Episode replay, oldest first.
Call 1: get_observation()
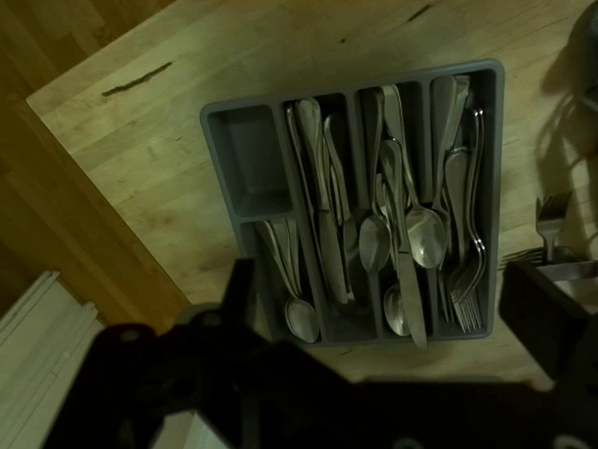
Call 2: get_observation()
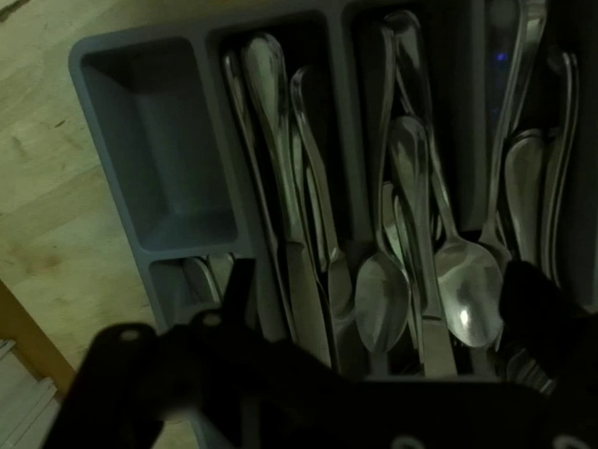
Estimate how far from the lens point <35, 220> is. 12.5 in
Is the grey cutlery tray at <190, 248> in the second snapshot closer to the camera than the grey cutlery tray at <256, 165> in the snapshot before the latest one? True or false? true
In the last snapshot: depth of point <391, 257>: 10.9 in
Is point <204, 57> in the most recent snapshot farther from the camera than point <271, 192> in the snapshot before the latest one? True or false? false
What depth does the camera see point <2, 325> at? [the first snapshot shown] 61.5 in
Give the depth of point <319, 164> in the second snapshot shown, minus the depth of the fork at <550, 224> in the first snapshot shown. -8.4 in
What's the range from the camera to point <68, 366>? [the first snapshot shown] 66.2 in
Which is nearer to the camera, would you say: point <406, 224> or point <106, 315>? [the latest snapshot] point <406, 224>
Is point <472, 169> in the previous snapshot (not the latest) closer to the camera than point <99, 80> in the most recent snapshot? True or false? false
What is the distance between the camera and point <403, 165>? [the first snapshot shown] 17.4 in
